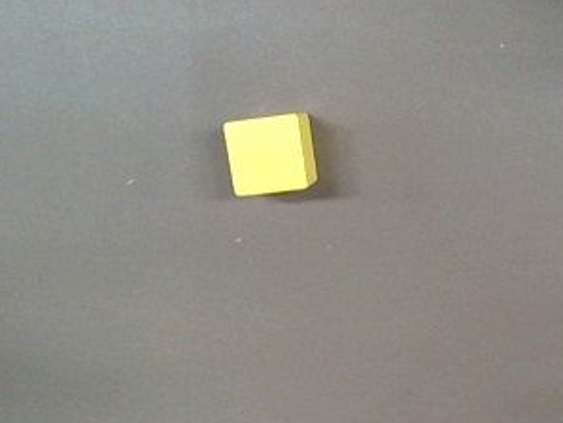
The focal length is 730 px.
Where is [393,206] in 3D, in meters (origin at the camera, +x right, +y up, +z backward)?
(0.082, 0.003, -0.531)

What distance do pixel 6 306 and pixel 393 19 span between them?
368mm

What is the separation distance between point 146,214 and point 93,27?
5.34 inches

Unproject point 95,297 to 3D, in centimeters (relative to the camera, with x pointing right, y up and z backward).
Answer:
(-14.2, -6.8, -58.5)

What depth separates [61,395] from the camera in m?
0.60

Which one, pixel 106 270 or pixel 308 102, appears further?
pixel 106 270

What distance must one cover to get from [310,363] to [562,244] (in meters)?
0.21

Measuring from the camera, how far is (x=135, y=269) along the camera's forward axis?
576 mm

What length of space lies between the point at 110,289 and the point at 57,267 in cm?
4.4

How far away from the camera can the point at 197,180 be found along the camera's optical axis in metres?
0.56

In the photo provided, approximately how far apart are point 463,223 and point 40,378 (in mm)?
357

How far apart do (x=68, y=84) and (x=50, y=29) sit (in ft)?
0.13

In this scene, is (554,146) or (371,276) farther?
(371,276)

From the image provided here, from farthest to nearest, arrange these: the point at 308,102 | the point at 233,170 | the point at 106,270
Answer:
1. the point at 106,270
2. the point at 308,102
3. the point at 233,170

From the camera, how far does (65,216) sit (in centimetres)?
58.0

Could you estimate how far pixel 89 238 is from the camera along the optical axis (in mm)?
579

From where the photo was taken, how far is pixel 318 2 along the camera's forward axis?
0.52 m

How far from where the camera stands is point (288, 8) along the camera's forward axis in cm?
52.7

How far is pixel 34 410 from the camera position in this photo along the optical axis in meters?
0.61

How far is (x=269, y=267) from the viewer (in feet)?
1.82

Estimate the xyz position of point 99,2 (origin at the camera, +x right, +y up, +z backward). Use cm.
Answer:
(-12.5, 14.4, -55.2)

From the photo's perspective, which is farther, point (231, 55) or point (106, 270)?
point (106, 270)

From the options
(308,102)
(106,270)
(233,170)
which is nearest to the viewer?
(233,170)
